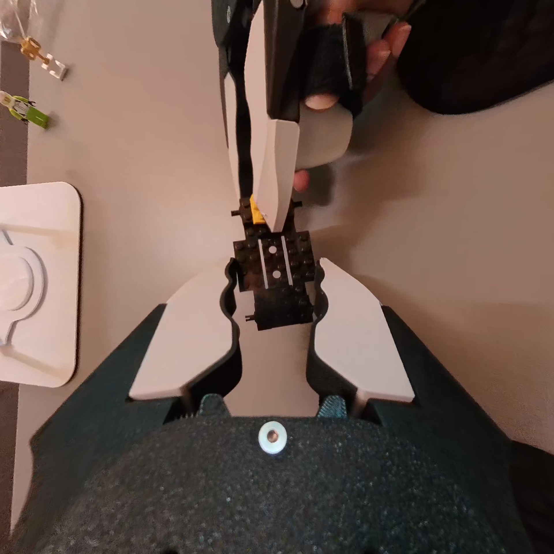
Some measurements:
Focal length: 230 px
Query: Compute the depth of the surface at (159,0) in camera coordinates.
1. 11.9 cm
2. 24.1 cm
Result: 2.
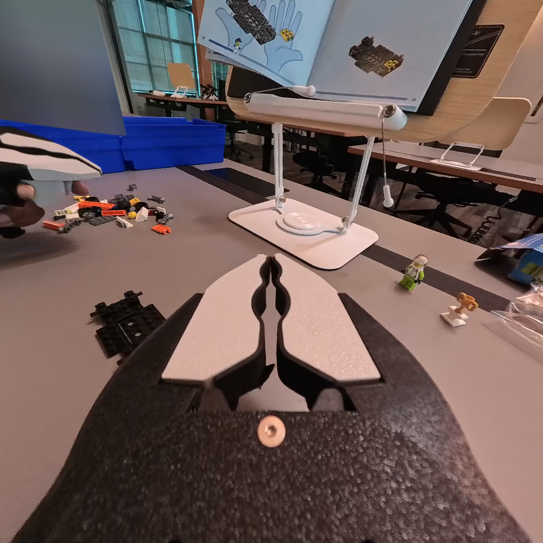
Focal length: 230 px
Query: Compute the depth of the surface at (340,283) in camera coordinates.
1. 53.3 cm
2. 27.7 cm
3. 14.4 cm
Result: 2.
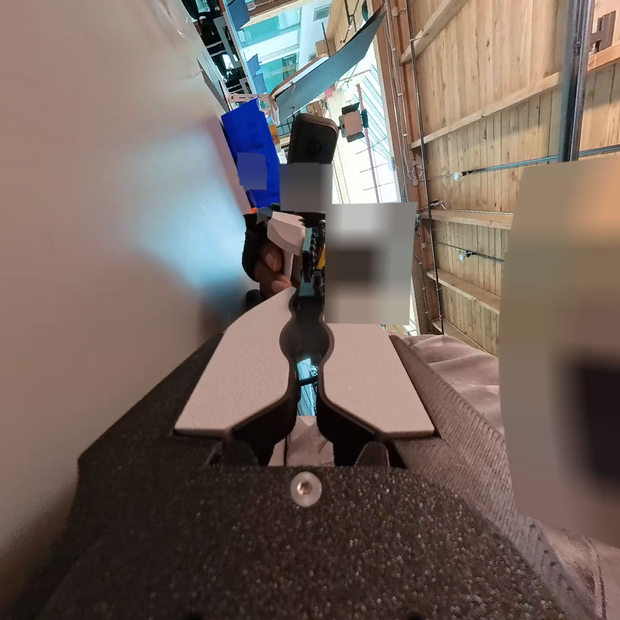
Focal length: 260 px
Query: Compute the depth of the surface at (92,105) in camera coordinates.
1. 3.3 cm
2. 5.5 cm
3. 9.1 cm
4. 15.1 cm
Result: 4.
